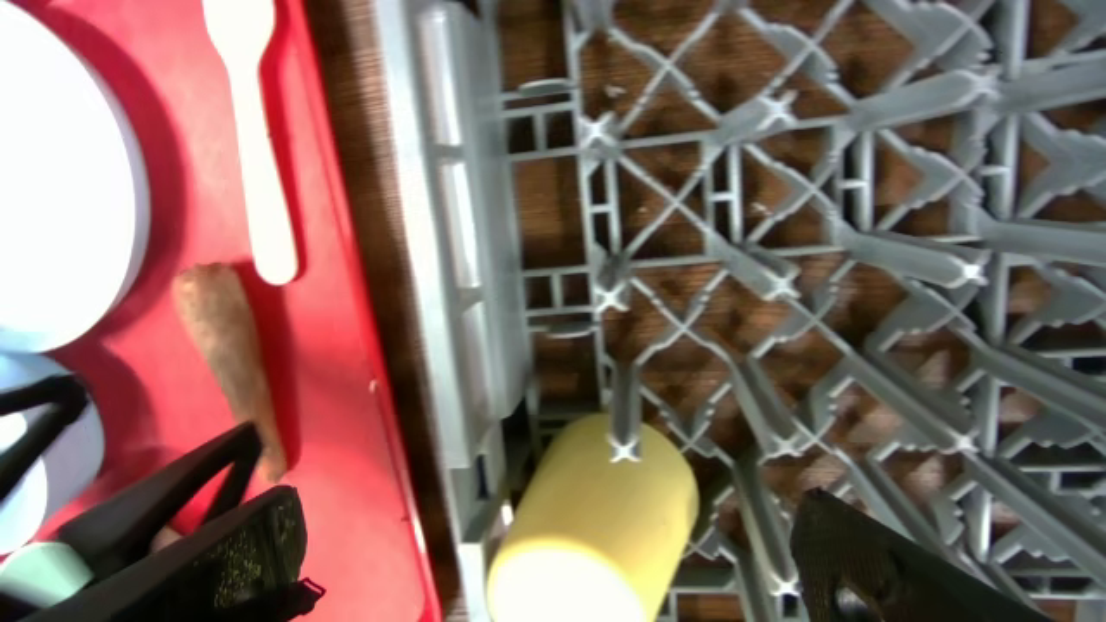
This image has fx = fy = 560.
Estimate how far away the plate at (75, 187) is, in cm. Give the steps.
Real size ≈ 14.5 cm
Opposite edges: (75, 54), (75, 337)
Size in pixels = 337 - 54 = 283 px
Distance from the camera = focal length × real size / size in pixels = 560 × 14.5 / 283 = 28.7 cm
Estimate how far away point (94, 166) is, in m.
0.293
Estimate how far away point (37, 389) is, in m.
0.229
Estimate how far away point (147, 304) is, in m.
0.312
